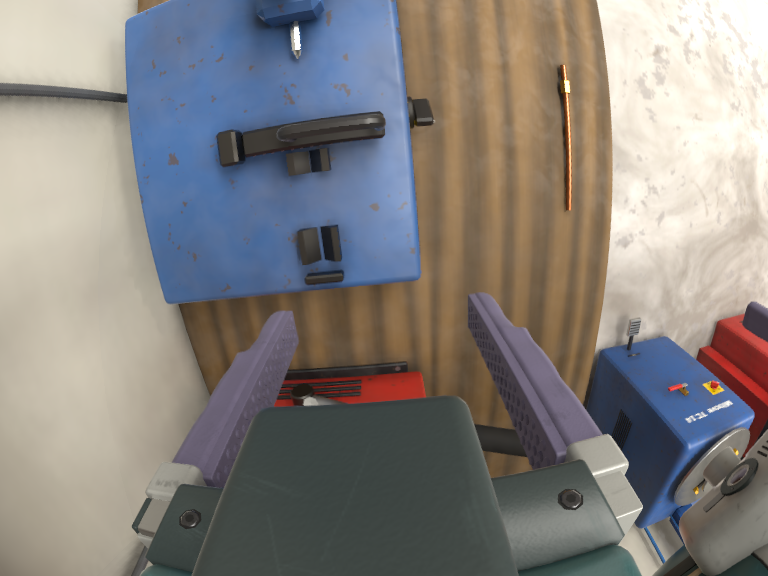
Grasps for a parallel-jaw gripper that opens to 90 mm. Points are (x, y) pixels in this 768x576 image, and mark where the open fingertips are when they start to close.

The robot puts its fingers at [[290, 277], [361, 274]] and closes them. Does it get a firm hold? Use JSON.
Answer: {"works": true}

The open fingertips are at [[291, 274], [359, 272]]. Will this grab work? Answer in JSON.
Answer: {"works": true}

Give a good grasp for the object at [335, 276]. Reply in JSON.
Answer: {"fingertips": [[323, 260], [327, 289]]}

